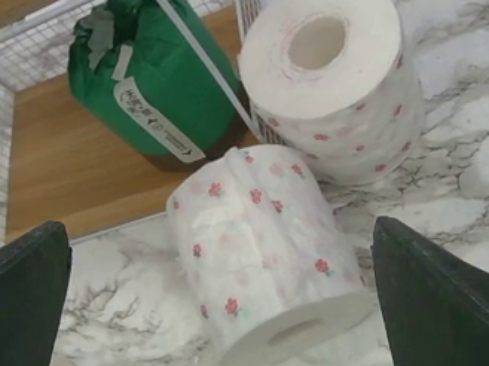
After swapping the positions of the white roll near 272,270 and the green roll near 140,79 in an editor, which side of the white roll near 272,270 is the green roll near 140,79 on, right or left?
right
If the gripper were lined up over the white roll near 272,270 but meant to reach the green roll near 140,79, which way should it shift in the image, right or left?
left
